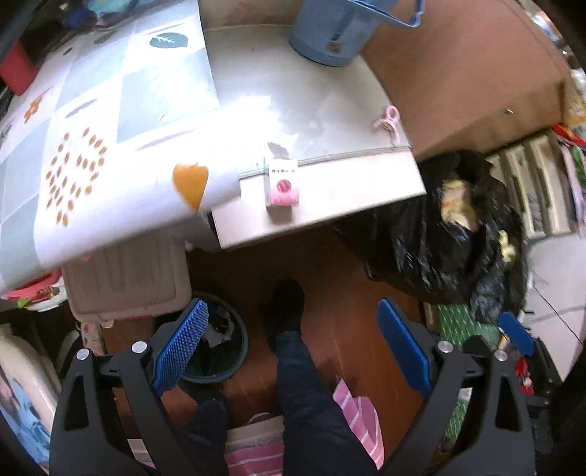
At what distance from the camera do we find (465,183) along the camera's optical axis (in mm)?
406

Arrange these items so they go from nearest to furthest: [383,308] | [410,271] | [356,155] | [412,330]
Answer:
1. [412,330]
2. [383,308]
3. [356,155]
4. [410,271]

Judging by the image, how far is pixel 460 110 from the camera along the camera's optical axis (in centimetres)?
25.2

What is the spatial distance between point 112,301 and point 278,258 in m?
0.668

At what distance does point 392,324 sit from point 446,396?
1.90 inches

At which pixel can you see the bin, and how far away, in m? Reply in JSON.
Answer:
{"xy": [221, 348], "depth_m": 0.666}

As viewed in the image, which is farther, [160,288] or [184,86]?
[160,288]

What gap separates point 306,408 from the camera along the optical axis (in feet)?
1.161

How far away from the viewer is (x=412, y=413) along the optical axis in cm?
99.7

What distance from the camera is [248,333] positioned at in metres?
0.831

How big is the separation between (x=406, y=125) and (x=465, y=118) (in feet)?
0.474

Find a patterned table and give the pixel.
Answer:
(91,146)

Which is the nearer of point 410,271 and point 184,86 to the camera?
point 184,86

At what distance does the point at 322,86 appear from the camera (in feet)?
1.137

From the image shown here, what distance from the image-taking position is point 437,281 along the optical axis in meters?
0.469

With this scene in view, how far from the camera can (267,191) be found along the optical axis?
29.8cm

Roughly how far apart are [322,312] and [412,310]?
54.1 cm

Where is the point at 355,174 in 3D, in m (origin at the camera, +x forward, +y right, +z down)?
(0.347, 0.105, -0.103)

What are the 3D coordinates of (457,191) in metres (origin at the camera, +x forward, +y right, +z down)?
(0.411, 0.389, -0.108)
